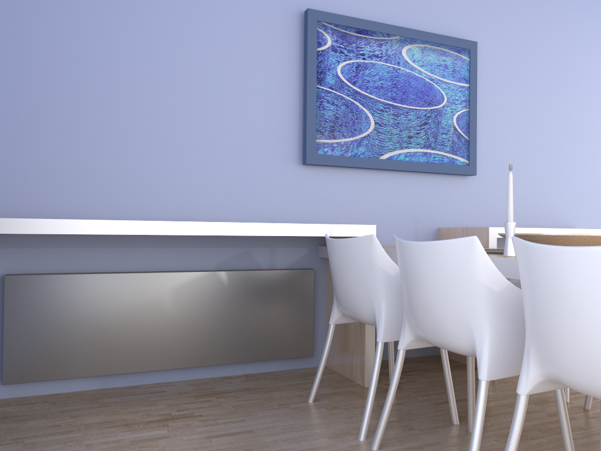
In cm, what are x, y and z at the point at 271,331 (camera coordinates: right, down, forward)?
(-16, 59, 290)

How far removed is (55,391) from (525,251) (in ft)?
7.44

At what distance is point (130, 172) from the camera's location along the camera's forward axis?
106 inches

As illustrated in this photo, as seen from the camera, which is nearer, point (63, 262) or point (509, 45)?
point (63, 262)

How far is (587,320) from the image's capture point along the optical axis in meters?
1.17

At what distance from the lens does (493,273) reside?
61.4 inches

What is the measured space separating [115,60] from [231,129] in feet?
2.23

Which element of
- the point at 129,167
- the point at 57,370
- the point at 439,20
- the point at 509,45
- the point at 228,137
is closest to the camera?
the point at 57,370

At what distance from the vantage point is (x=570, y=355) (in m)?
1.23

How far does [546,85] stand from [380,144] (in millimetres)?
1570

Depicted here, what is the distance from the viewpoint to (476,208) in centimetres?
358

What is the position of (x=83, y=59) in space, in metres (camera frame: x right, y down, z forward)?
(-1.09, -0.83, 2.60)

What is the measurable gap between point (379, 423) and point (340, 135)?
5.65 feet

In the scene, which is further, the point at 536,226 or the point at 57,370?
the point at 536,226

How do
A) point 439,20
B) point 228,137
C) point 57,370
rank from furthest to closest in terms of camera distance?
point 439,20 → point 228,137 → point 57,370

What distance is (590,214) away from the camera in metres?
4.03

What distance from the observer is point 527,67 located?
12.4ft

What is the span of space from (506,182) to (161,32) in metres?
2.50

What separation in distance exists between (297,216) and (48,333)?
1.43 metres

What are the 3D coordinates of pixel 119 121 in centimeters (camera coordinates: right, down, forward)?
(-93, -53, 266)

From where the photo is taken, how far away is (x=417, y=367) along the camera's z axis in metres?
3.11

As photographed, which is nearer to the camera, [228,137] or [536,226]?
[228,137]

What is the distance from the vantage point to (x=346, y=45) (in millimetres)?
3113
